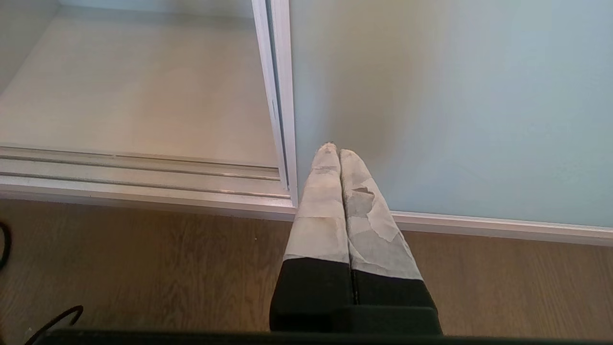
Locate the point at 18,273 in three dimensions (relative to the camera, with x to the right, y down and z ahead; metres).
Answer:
(-0.635, 0.221, 0.669)

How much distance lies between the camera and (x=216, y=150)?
72.9 cm

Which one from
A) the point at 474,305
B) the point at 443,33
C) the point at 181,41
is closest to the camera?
the point at 443,33

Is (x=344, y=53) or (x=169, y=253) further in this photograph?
(x=169, y=253)

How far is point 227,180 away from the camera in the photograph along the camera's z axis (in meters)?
0.702

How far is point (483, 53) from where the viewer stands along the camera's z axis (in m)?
0.278

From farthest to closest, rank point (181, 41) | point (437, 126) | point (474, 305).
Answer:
point (181, 41) > point (474, 305) > point (437, 126)

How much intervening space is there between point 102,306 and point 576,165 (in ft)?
2.956

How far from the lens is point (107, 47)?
0.861 metres

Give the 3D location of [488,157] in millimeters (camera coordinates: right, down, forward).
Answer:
(259, -22, 442)

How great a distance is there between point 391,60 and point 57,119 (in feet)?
2.759

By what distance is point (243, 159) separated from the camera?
2.364 feet

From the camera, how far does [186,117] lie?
0.765 meters

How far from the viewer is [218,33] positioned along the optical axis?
2.933 feet

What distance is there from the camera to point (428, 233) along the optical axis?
0.729 metres

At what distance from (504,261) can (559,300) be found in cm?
13.2

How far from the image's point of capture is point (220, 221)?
731 mm

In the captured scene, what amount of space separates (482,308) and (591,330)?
8.97 inches

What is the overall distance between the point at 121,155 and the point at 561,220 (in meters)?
0.986

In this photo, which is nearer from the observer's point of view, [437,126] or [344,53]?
[344,53]

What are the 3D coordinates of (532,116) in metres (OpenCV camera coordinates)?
(0.258, -0.065, 0.352)

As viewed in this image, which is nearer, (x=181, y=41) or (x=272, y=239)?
(x=272, y=239)

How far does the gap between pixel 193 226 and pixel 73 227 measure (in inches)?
11.01
